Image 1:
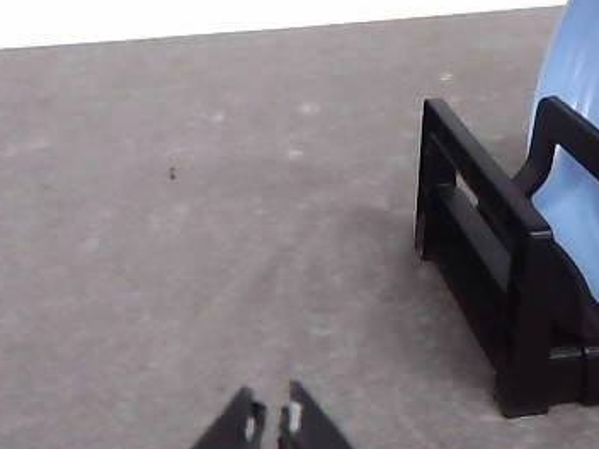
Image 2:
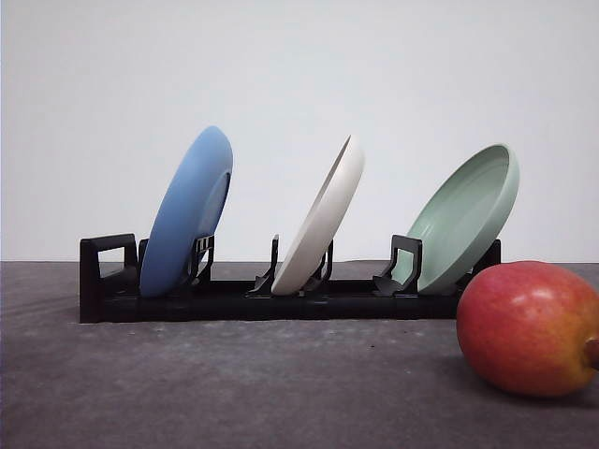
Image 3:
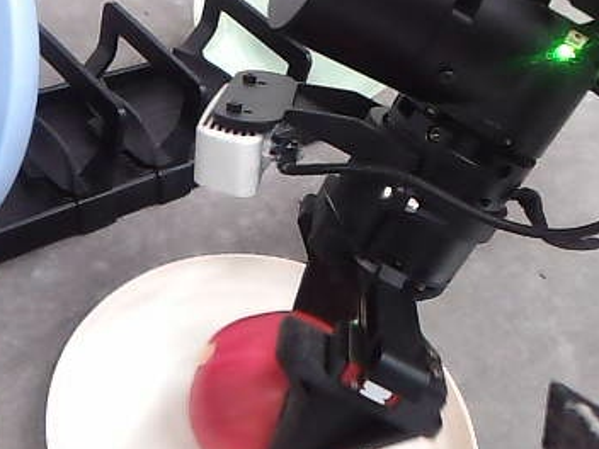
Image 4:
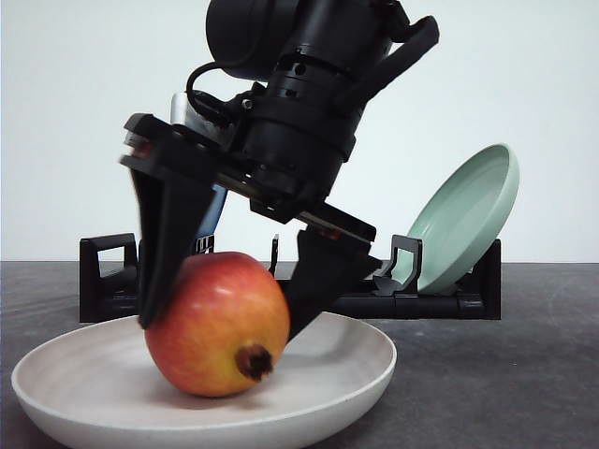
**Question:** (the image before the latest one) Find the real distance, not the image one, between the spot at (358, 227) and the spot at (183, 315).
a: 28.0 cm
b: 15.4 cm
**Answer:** b

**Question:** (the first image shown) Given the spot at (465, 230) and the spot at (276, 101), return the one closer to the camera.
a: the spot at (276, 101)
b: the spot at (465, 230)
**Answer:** b

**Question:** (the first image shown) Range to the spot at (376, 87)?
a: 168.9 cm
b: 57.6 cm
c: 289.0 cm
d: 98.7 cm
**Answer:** b

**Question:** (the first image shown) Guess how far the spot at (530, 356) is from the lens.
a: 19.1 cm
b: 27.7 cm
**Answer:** b

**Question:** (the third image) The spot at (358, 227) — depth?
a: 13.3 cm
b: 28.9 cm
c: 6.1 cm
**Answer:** b

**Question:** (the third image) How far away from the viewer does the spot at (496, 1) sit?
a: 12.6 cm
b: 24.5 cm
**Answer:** b

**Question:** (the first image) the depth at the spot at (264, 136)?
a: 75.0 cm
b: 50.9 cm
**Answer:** b

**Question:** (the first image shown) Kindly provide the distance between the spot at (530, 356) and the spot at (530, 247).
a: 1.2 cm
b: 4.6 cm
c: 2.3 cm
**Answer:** b

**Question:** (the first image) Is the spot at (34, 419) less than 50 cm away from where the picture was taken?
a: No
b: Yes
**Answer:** b

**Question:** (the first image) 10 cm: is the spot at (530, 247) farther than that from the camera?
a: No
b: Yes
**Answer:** b

